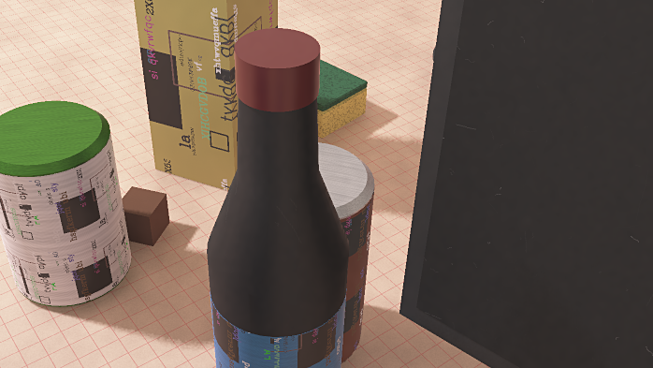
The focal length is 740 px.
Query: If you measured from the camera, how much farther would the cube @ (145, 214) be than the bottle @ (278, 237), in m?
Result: 0.214
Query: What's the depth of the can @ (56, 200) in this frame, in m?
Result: 0.412
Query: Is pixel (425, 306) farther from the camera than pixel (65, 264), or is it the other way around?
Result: pixel (65, 264)
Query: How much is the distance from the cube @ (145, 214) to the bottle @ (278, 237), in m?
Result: 0.238
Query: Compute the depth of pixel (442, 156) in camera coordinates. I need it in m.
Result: 0.302
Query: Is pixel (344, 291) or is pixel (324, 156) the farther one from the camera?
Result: pixel (324, 156)
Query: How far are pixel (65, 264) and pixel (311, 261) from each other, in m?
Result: 0.212
